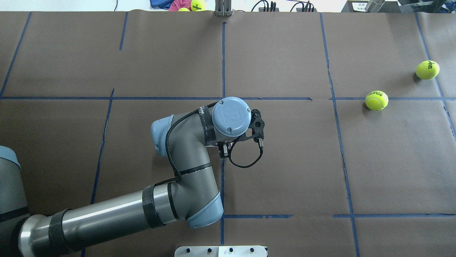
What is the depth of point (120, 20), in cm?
101.9
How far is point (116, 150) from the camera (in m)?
0.825
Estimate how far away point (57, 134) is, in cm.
84.3
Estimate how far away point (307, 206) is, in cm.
76.6
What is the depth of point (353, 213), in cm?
76.2
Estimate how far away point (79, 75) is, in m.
0.932
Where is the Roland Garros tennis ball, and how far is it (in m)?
(375, 100), 0.836 m
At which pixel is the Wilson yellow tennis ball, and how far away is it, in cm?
(426, 69), 89.0 cm
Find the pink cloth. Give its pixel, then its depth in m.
(177, 4), 1.158 m
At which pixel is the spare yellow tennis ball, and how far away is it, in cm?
(196, 5), 112.1 cm
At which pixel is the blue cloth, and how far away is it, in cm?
(155, 4), 117.4 cm
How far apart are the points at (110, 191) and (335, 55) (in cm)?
94.1
